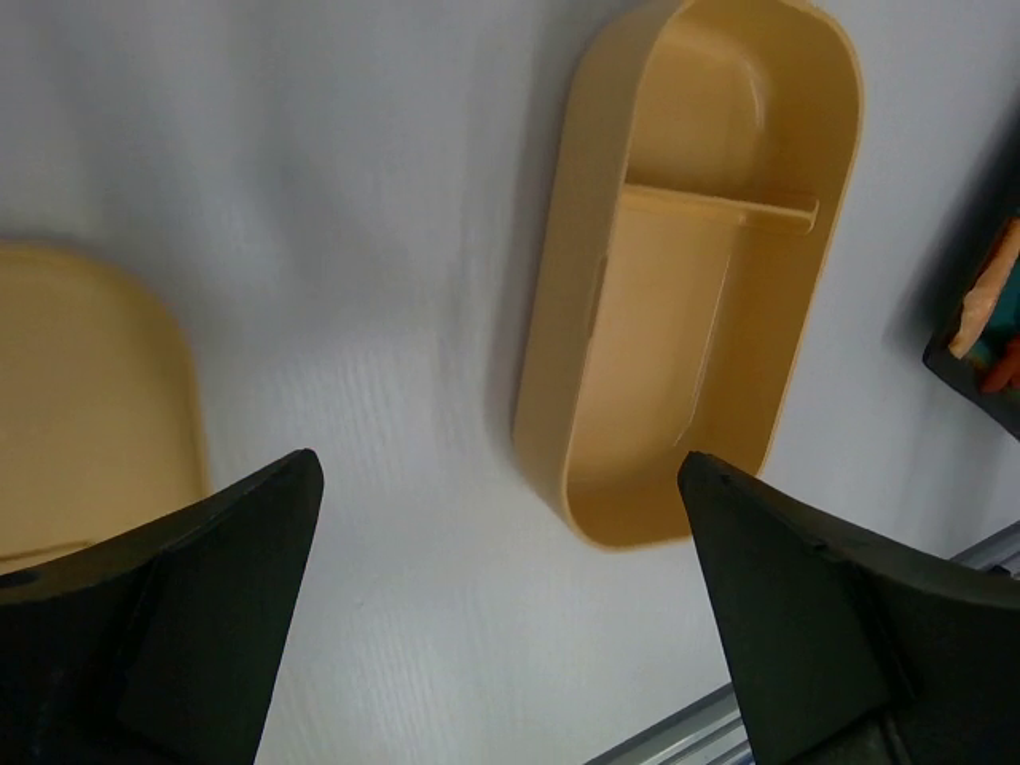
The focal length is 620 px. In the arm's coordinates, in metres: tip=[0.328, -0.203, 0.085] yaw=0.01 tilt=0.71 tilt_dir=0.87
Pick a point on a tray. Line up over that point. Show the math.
Tray: at (713, 123)
Spot straight below the gripper: (401, 379)
Gap right in the image ~ 0.120 m
Gap up in the image ~ 0.083 m
Image right, in the arm's axes = (cos(yaw), sin(yaw)) = (cos(0.01), sin(0.01)) = (1.000, 0.010)
Image up, in the arm's axes = (-sin(yaw), cos(yaw)) = (-0.010, 1.000)
Move = gap right * image right + gap up * image up = 0.120 * (1.000, 0.010) + 0.083 * (-0.010, 1.000) = (0.119, 0.084) m
Target = tip + move = (0.328, -0.203) + (0.119, 0.084) = (0.447, -0.119) m
Length of the move = sqrt(0.119**2 + 0.084**2) = 0.146 m
Lined up to begin with (within 0.02 m)? 0.146 >= 0.02, so no
